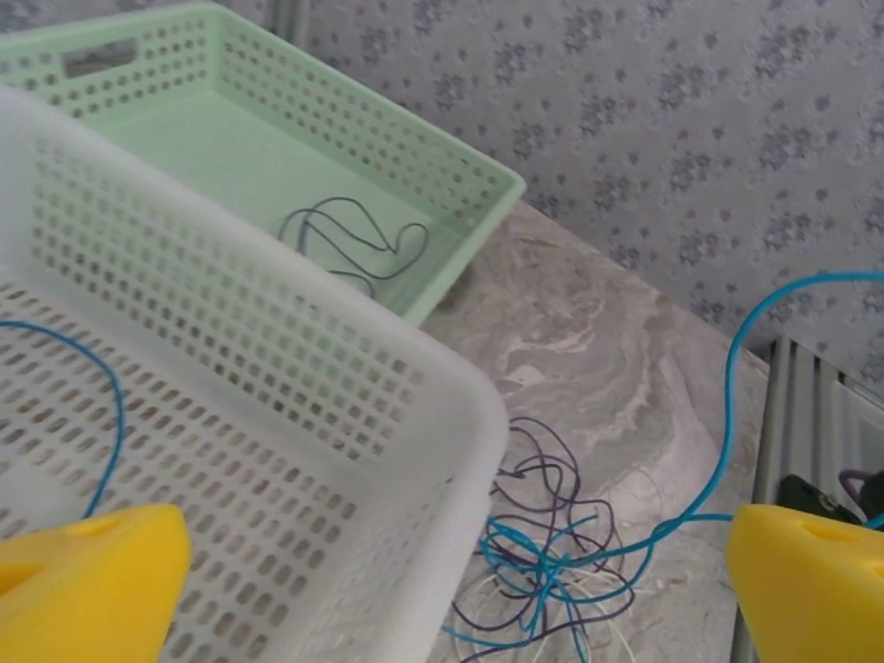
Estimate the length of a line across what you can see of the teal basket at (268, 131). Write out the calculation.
Physical size ≈ 33.4 cm
Edges: (80, 22), (474, 254)
Apparent size = sqrt((474 - 80)^2 + (254 - 22)^2) = 457 px
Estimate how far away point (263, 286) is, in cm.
28.1
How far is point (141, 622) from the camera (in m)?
0.082
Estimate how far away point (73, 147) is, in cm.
28.2
